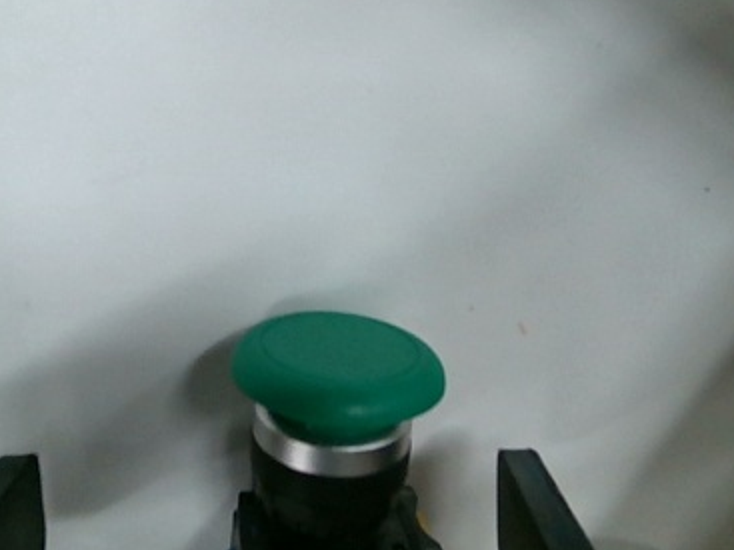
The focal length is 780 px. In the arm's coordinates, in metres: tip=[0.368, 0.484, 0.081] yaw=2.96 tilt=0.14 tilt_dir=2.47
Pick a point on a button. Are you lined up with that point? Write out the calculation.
Button: at (339, 393)
Spot straight below the gripper: (269, 466)
Gap right in the picture ≈ 0.011 m
Gap up in the picture ≈ 0.026 m
Picture right, in the arm's axes = (cos(yaw), sin(yaw)) = (cos(2.96), sin(2.96)) = (-0.984, 0.181)
Picture up, in the arm's axes = (-sin(yaw), cos(yaw)) = (-0.181, -0.984)
Move = gap right × picture right + gap up × picture up = 0.011 × (-0.984, 0.181) + 0.026 × (-0.181, -0.984) = (-0.016, -0.024) m
New position = tip + move = (0.368, 0.484) + (-0.016, -0.024) = (0.352, 0.460) m
Distance to move = √((-0.016)² + (-0.024)²) = 0.029 m
Lined up (within 0.02 m)? 0.029 ≥ 0.02, so no
